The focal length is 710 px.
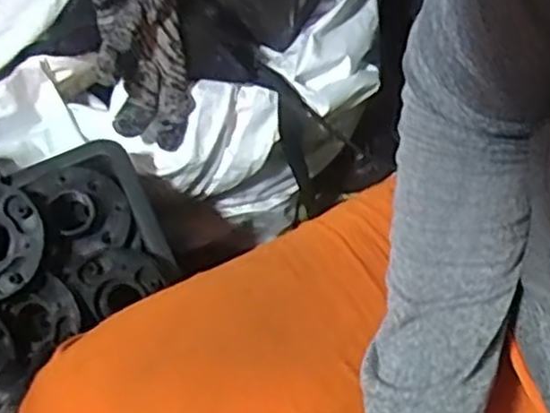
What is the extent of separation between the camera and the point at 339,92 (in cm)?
76.2

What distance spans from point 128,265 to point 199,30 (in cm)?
22.2

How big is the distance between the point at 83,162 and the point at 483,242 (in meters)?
0.407

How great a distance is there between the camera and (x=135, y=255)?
1.948 feet

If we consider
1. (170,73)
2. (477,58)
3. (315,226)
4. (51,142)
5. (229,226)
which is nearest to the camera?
(477,58)

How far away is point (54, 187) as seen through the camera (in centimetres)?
64.9

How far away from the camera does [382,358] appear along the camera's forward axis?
0.396 m

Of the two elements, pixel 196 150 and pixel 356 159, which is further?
pixel 356 159

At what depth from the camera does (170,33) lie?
0.682 metres

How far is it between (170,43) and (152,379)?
1.257ft

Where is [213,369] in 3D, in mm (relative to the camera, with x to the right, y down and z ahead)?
(-34, 93, 402)

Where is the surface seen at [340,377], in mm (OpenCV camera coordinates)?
(40, 103, 418)

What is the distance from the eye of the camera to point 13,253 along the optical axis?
23.70 inches

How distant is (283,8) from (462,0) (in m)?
0.445

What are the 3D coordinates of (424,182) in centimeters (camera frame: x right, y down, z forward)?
(8.1, -1.3, 37.8)

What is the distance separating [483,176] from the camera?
37.1cm

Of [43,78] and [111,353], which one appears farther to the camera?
[43,78]

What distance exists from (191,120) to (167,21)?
0.307ft

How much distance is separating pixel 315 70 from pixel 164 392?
1.506ft

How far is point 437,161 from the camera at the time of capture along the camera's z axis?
1.229 ft

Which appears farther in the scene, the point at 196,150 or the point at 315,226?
the point at 196,150

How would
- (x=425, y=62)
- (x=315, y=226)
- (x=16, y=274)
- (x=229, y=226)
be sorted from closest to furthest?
(x=425, y=62) < (x=315, y=226) < (x=16, y=274) < (x=229, y=226)

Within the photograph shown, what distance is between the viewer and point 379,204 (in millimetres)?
490
